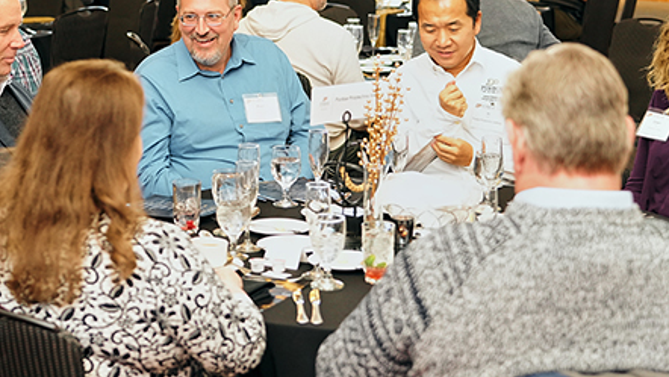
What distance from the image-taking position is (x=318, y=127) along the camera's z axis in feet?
11.7

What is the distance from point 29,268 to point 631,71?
14.5 ft

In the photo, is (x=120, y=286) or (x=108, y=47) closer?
(x=120, y=286)

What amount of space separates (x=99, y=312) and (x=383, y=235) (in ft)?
2.62

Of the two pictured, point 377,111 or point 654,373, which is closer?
point 654,373

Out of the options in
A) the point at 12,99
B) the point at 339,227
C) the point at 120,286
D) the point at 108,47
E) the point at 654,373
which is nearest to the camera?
the point at 654,373

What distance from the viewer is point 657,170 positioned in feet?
11.6

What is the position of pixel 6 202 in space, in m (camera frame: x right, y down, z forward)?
(-0.58, 0.02, 2.09)

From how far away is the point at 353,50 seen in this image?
5.07 m

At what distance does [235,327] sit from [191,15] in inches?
70.9

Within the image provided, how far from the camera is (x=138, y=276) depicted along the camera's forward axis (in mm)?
2061

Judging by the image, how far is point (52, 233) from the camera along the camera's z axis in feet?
6.66

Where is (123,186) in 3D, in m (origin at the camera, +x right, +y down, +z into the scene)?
(-0.37, 0.00, 2.08)

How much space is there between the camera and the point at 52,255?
202 centimetres

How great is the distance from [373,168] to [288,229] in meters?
0.27

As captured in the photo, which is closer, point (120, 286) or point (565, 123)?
point (565, 123)

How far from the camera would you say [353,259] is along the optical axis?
9.13 feet

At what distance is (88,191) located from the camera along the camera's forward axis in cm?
204

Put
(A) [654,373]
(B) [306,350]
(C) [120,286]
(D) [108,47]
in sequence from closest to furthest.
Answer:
(A) [654,373], (C) [120,286], (B) [306,350], (D) [108,47]

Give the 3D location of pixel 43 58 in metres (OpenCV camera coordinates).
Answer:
(-1.65, -0.74, 6.61)

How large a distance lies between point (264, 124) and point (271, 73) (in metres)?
0.20

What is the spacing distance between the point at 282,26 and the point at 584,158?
139 inches

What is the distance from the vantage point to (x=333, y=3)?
7.54 meters
